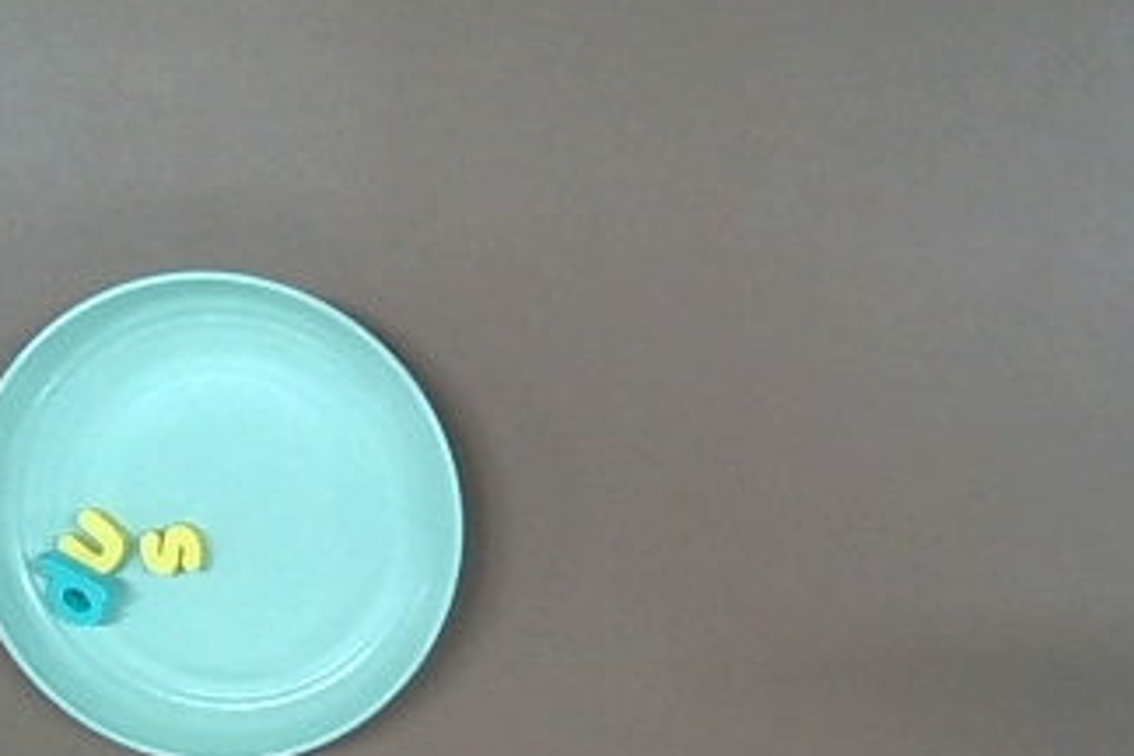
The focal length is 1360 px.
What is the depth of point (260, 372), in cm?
54.8
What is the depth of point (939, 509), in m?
0.561
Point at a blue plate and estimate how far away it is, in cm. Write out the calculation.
Position in the image: (215, 400)
Endpoints: (34, 340), (390, 696)
Apparent size = √((390 − 34)² + (696 − 340)²) = 503 px
Physical size ≈ 19.9 cm
Distance = focal length × physical size / apparent size = 1360 × 19.9 / 503 = 53.8 cm
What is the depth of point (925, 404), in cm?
55.4
